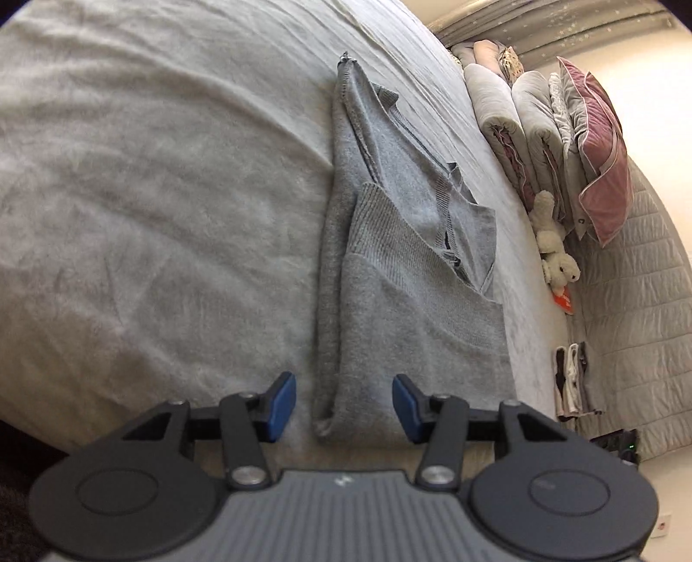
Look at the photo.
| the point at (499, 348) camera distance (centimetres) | 35 |
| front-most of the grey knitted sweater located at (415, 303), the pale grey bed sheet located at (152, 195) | pale grey bed sheet |
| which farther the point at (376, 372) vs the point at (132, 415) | point at (376, 372) |
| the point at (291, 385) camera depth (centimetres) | 13 |
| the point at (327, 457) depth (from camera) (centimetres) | 17 |
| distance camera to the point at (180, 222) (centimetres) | 14 |
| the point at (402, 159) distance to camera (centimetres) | 32 |
